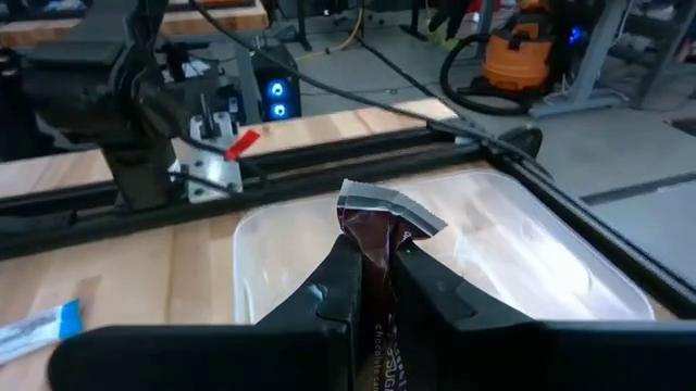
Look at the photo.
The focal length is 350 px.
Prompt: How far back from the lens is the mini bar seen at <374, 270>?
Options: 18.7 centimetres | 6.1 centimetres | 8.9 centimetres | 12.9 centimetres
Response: 8.9 centimetres

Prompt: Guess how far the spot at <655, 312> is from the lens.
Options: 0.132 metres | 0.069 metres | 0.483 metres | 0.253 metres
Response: 0.253 metres

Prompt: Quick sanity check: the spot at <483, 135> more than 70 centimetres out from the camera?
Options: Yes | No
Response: No

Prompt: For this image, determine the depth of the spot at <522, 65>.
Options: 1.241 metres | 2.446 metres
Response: 2.446 metres

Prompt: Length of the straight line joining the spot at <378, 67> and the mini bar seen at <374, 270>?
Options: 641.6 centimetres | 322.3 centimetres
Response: 322.3 centimetres

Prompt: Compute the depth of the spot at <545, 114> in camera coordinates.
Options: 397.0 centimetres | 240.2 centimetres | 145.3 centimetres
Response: 240.2 centimetres

